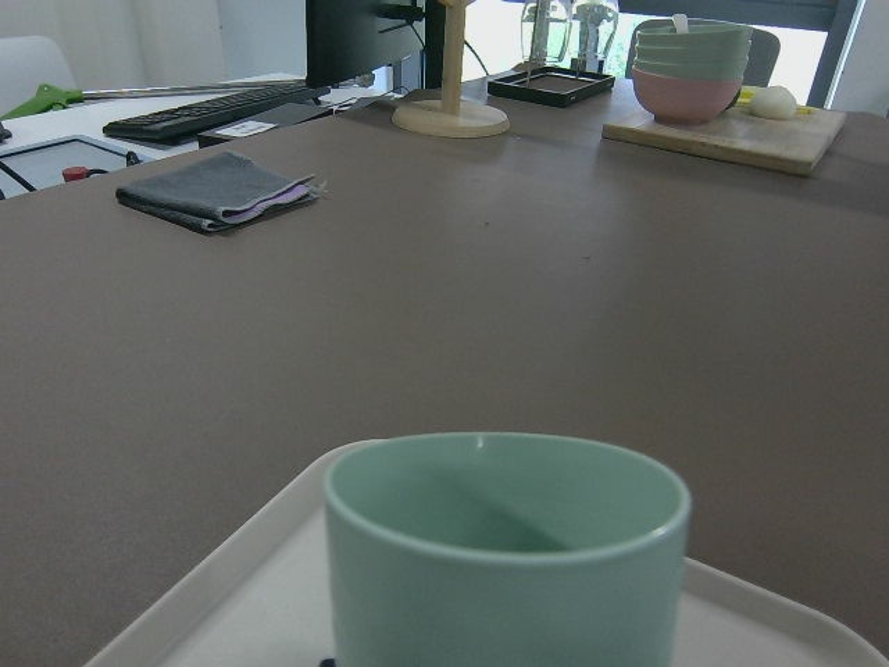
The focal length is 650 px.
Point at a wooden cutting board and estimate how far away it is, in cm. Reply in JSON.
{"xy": [788, 146], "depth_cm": 73.0}
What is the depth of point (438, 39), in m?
1.01
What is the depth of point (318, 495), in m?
0.26
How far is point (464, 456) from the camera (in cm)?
17.6
